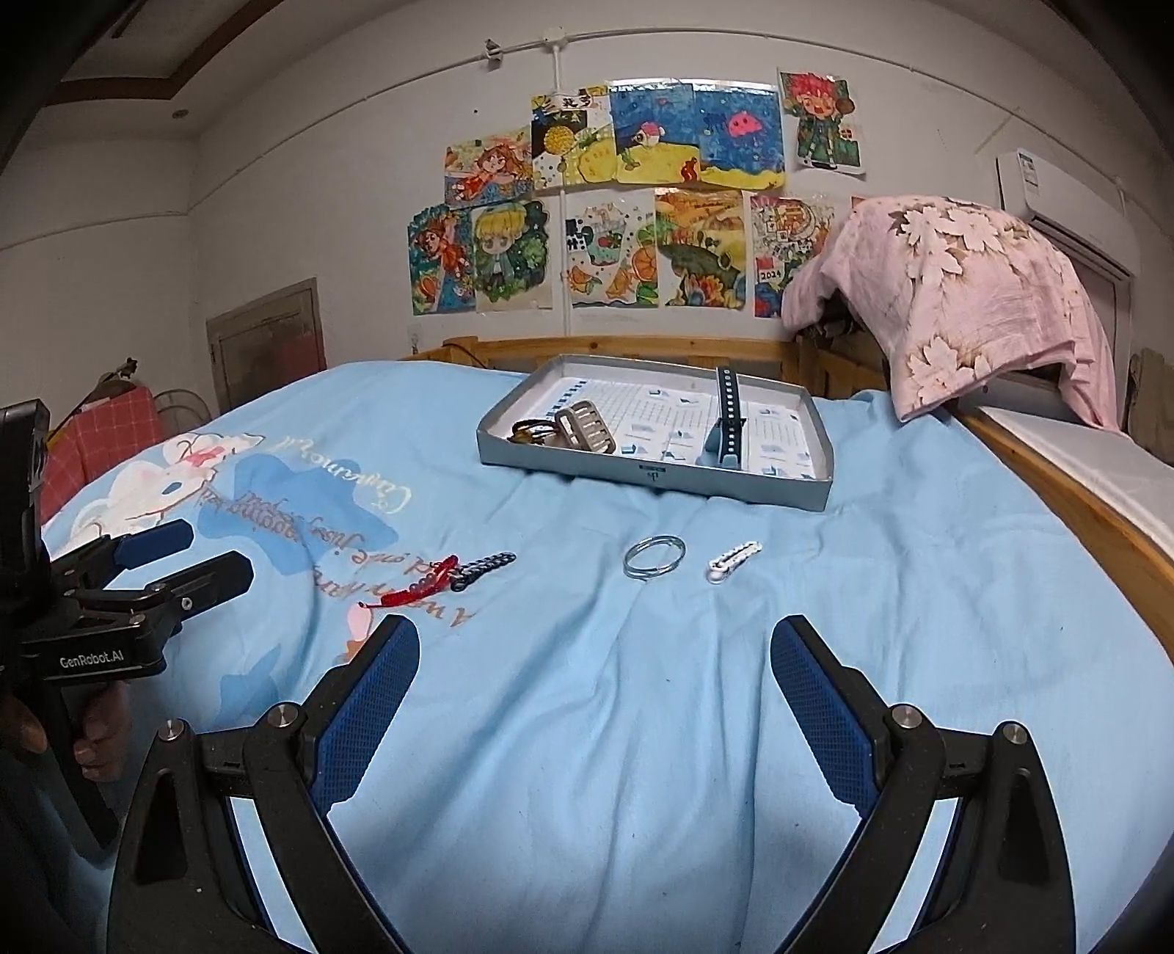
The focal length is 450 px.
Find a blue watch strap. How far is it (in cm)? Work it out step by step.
Position in the image: (727, 418)
Opposite edges: (729, 367), (732, 468)
Apparent size = √((732 − 729)² + (468 − 367)²) = 101 px
True size ≈ 8.9 cm
Depth = focal length × true size / apparent size = 450 × 8.9 / 101 = 39.7 cm
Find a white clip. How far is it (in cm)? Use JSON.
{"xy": [732, 560], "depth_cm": 30.1}
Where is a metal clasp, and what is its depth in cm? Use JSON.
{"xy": [585, 429], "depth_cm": 41.3}
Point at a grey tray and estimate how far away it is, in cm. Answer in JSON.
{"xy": [646, 473], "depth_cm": 40.1}
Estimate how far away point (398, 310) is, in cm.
138.5
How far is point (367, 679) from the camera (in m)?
0.079
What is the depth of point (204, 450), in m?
0.397
